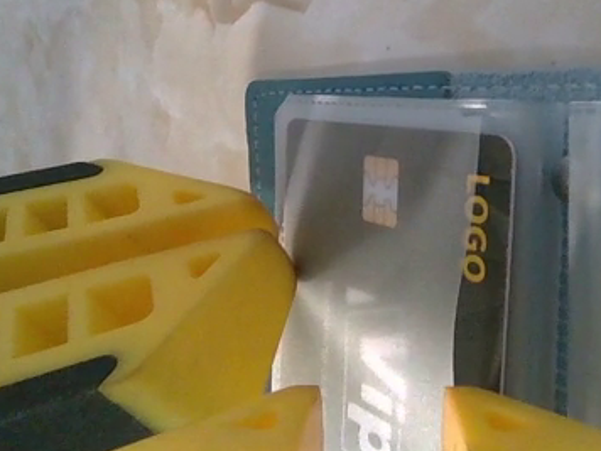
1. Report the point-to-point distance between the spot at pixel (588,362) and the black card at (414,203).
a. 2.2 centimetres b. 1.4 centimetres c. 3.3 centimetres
c
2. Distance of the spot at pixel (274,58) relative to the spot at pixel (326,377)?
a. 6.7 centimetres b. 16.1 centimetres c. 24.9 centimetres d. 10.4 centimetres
a
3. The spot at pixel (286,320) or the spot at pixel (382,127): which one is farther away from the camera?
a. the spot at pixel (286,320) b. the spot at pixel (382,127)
a
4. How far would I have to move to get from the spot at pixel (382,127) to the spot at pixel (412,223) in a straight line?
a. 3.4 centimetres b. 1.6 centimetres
b
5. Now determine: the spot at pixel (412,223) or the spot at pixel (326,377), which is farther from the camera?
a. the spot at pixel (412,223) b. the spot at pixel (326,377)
b
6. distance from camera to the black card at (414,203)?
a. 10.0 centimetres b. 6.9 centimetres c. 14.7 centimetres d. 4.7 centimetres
a
